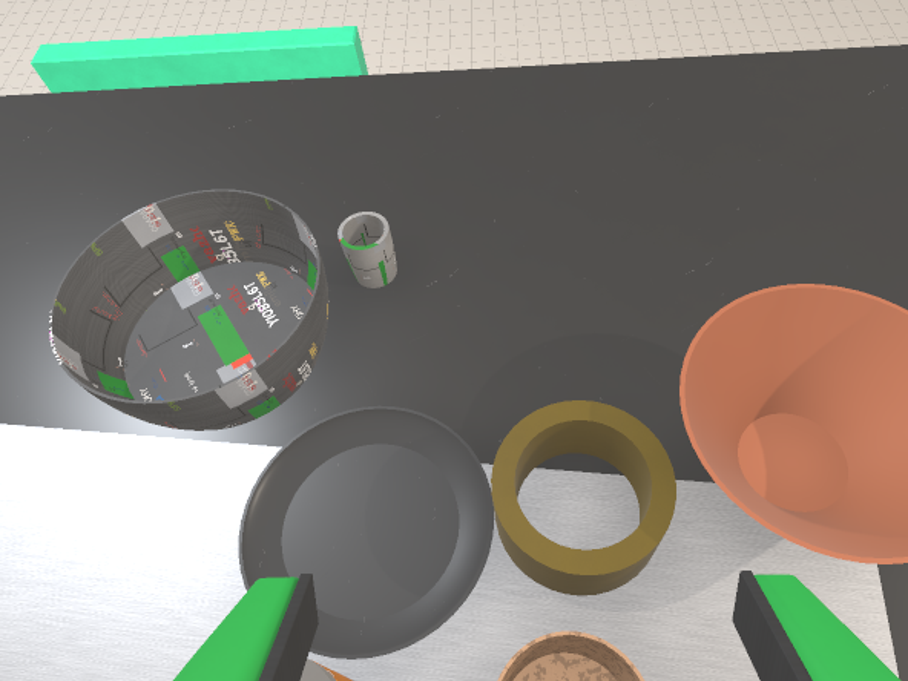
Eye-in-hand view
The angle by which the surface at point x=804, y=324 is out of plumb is 32°.
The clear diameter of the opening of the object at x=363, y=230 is 0.031 meters.
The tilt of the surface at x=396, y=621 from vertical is 67°.
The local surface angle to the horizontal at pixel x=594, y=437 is 90°.
